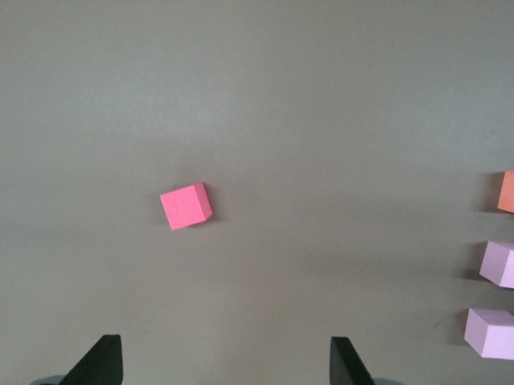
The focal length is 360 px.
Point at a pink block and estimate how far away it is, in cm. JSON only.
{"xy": [496, 334], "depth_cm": 57.1}
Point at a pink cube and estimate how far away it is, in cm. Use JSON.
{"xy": [510, 265], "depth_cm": 54.1}
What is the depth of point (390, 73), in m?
0.561
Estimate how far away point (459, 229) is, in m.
0.601
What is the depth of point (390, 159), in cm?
58.7
